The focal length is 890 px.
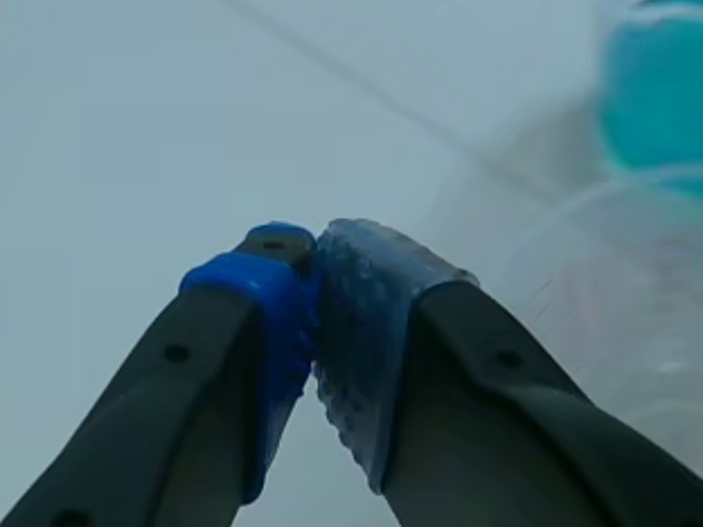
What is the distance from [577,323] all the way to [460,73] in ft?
0.362

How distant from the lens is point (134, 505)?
7.0 centimetres

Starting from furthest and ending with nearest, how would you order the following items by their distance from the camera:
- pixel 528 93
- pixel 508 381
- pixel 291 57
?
pixel 291 57, pixel 528 93, pixel 508 381

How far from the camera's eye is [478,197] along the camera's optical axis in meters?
0.303

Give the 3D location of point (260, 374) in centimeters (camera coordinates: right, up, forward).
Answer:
(-1.1, -1.4, 10.9)

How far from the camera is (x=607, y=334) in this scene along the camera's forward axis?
0.269m

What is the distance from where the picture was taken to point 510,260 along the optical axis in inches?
11.33

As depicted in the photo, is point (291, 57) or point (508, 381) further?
point (291, 57)

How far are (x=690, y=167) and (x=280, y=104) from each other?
5.80 inches

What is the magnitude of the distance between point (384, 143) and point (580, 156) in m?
0.067

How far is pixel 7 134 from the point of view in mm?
362

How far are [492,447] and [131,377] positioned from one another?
0.036 m

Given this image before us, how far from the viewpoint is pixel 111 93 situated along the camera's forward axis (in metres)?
0.363

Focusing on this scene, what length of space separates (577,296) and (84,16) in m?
0.255

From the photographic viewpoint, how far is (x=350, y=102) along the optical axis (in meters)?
0.336

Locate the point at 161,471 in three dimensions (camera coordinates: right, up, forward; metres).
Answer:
(-0.016, -0.018, 0.074)

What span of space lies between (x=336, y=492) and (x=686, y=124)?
0.473 ft

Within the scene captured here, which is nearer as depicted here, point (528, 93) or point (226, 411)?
point (226, 411)

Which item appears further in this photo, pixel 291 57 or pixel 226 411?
pixel 291 57

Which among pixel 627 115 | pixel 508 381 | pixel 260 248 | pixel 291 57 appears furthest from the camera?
pixel 291 57

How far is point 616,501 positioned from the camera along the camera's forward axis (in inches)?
2.86

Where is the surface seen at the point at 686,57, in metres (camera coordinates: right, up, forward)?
(0.089, 0.056, 0.249)

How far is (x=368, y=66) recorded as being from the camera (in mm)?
344
